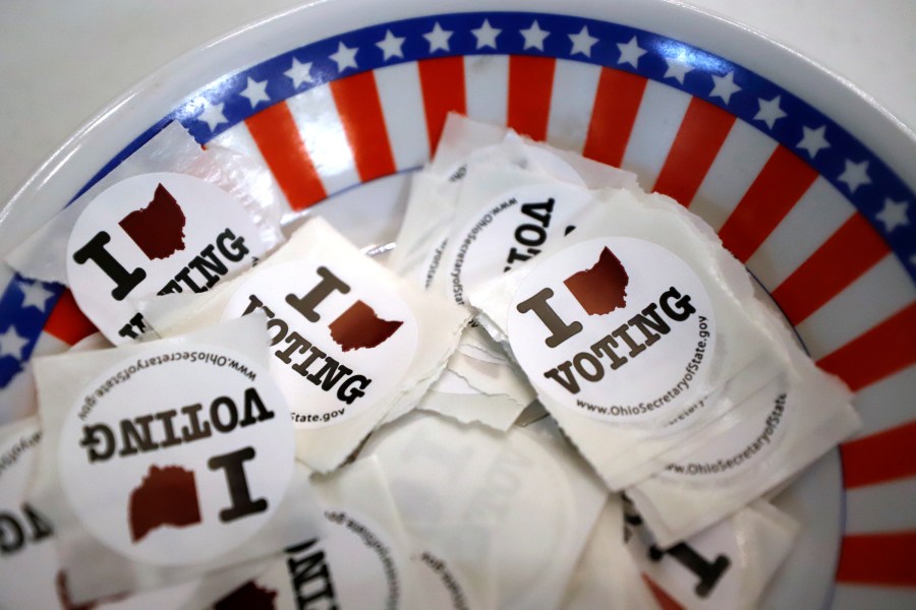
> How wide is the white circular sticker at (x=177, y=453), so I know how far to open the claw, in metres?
A grasp on the white circular sticker at (x=177, y=453) requires a jaw opening of about 0.049 m.
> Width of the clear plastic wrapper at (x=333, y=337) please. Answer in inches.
A gripper closing on the clear plastic wrapper at (x=333, y=337) needs an opening of about 2.6 in.
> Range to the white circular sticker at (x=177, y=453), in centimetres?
The estimated depth of the white circular sticker at (x=177, y=453) from the camera is 17.2 cm.
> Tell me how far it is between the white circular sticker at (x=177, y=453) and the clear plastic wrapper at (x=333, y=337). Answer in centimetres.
A straight line from the white circular sticker at (x=177, y=453) to the clear plastic wrapper at (x=333, y=337) would be 4.2 cm long.
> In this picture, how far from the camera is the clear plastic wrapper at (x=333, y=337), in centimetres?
The camera is separated from the clear plastic wrapper at (x=333, y=337) by 18.9 cm.
